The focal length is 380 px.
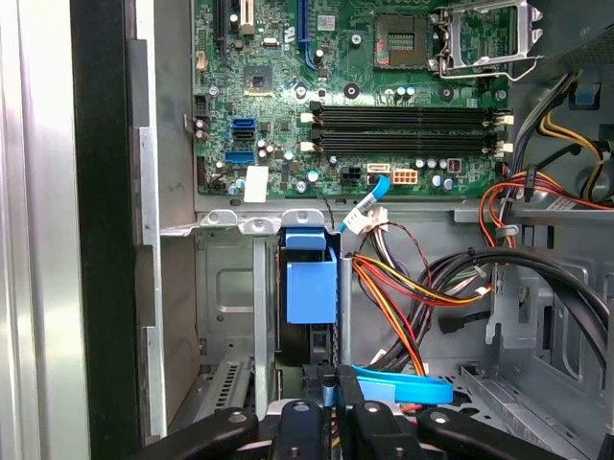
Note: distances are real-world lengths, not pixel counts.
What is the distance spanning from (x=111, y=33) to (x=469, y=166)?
0.851 ft

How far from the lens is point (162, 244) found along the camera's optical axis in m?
0.152

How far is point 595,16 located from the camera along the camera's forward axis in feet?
0.733

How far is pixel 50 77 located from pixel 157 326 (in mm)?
263

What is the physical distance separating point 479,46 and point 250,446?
1.041 feet

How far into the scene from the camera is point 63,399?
315 mm

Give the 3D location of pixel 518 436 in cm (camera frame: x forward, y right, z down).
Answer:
(23.0, 13.0, 12.4)

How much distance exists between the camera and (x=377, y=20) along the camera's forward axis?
0.288 meters

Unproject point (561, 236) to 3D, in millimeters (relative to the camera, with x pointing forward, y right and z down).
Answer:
(241, 163, 1)

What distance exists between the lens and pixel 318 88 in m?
0.289

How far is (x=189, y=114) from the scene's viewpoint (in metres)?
0.278

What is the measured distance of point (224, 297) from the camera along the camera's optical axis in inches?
12.29

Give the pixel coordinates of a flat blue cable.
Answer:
[403, 389]

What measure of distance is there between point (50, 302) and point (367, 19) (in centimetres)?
34.0

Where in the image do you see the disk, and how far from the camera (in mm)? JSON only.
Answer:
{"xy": [312, 287], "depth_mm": 158}

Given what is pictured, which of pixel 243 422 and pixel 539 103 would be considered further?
pixel 539 103

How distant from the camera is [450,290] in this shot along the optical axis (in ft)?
0.975

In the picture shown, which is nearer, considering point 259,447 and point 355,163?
point 259,447

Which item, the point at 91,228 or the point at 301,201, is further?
the point at 301,201
